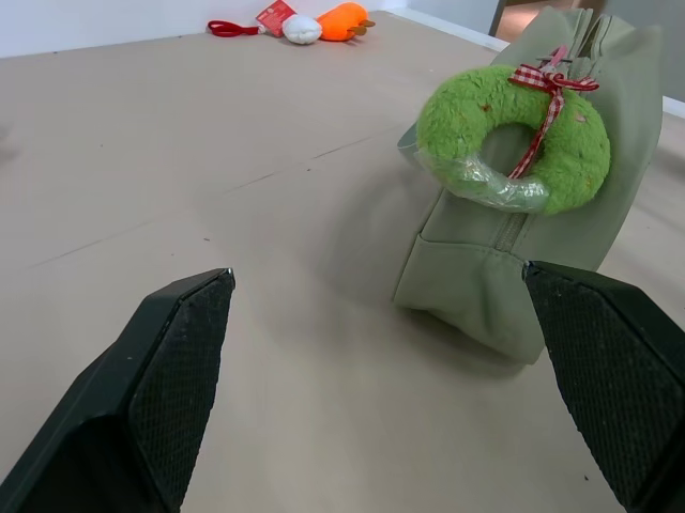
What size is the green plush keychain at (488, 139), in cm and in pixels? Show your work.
Physical size ≈ 8.0 cm
Opposite edges: (417, 139), (608, 139)
Size in pixels = 608 - 417 = 191 px
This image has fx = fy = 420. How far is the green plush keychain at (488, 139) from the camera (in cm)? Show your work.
Depth = focal length × physical size / size in pixels = 420 × 8.0 / 191 = 17.6 cm
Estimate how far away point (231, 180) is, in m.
0.35
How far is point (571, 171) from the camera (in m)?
0.18
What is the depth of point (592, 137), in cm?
17.4
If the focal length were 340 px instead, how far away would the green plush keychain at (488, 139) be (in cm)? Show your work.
Depth = focal length × physical size / size in pixels = 340 × 8.0 / 191 = 14.2 cm
